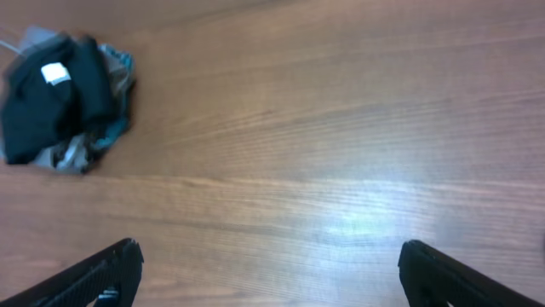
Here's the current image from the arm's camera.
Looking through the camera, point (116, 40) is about 71 cm away.
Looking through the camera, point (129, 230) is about 48 cm away.
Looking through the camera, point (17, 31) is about 72 cm away.
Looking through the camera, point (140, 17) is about 69 cm away.
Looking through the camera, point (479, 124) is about 36 cm away.
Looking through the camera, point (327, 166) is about 41 cm away.
